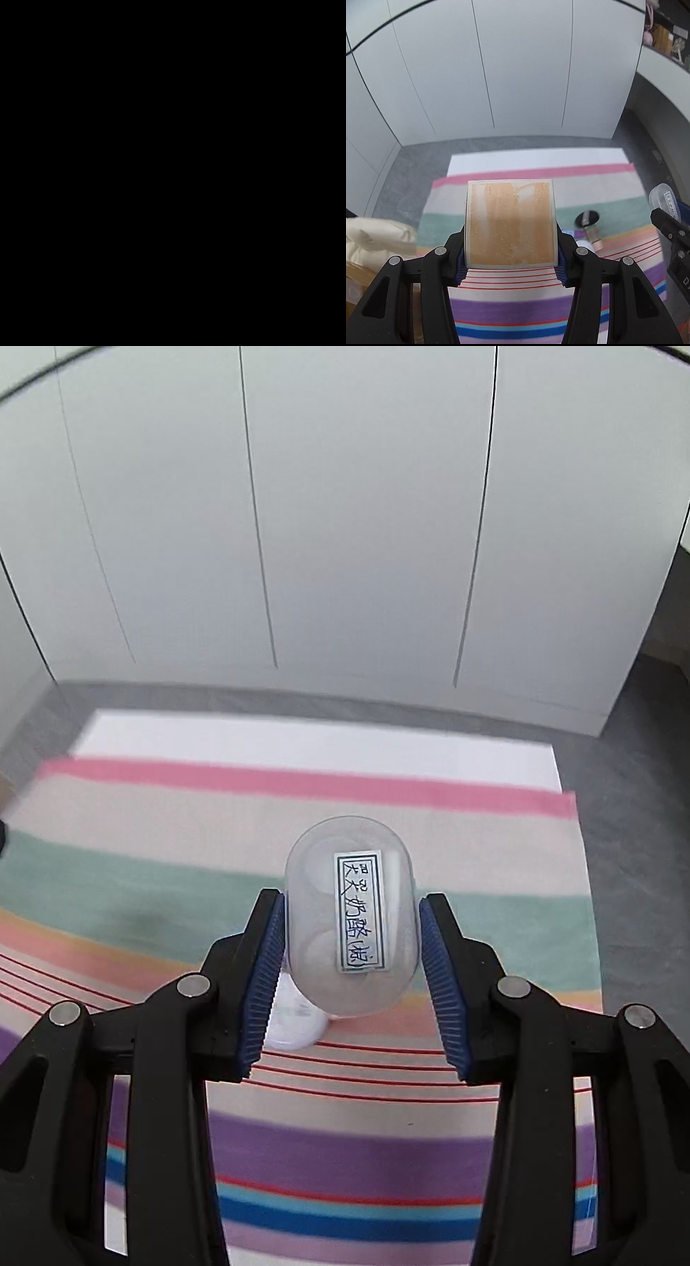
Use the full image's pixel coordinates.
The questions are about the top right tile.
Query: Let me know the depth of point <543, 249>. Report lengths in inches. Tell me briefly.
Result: Measured from the camera, point <543, 249> is 3.1 inches away.
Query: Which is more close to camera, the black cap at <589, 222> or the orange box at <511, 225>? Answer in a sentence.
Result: In this photo, of the black cap at <589, 222> and the orange box at <511, 225>, the one closer to the camera is the orange box.
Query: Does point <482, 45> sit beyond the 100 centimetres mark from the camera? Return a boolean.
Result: False
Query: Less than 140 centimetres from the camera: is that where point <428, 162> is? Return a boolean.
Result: True
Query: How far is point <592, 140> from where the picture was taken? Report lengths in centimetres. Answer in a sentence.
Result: From where the picture was taken, point <592, 140> is about 113.9 centimetres away.
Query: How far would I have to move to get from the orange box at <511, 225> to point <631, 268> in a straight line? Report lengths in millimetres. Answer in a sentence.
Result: The direct distance between the orange box at <511, 225> and point <631, 268> works out to 70 millimetres.
